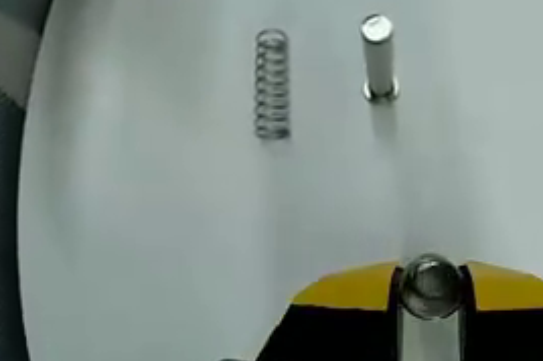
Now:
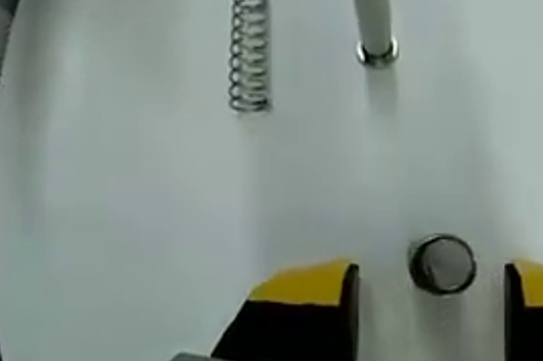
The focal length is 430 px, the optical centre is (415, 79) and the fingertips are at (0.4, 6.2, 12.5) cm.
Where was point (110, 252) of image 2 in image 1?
[142, 264]
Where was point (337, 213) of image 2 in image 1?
[347, 230]
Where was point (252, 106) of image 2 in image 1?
[274, 135]
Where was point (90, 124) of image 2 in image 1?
[122, 144]
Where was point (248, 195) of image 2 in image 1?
[270, 213]
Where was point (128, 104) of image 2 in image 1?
[159, 128]
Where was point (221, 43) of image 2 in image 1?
[246, 79]
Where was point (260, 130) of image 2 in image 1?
[280, 156]
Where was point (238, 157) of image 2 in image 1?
[260, 179]
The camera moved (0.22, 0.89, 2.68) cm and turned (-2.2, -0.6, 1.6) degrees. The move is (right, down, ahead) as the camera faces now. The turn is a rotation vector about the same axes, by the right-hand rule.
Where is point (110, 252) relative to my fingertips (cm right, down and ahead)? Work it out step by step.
In image 1: (142, 264)
Lens distortion: too large to triangulate
Depth ≈ 13.2 cm
Right of the camera ≈ -12.5 cm
Down from the camera ≈ 7.1 cm
From the fingertips = (right, down, depth) − fingertips = (-12.5, 7.1, 13.2) − (0.4, 6.2, 12.5) = (-12.9, 0.9, 0.7) cm
Would closing now pinch that exact spot? no
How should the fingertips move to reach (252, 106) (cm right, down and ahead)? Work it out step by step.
In image 1: (274, 135)
Lens distortion: small
With the camera's turn undone = (274, 135) rotated by (2.2, 0.6, -1.6) degrees = (281, 122)
Shift in x = 281 − 252 = 29 px
Pixels from centre = 281 − 415 = -134 px
Depth = (focal length × move right − pixels from centre × move ahead) ÷ shift = (430 × 0.22 − (-134) × 2.68) ÷ 29 = (94.6 − (-359.12)) ÷ 29 = 453.72 ÷ 29 = 15.6 cm
Right of the camera ≈ -6.3 cm
Down from the camera ≈ 1.1 cm
From the fingertips = (right, down, depth) − fingertips = (-6.3, 1.1, 15.6) − (0.4, 6.2, 12.5) = (-6.7, -5.1, 3.1) cm
Would closing now pinch that exact spot? no
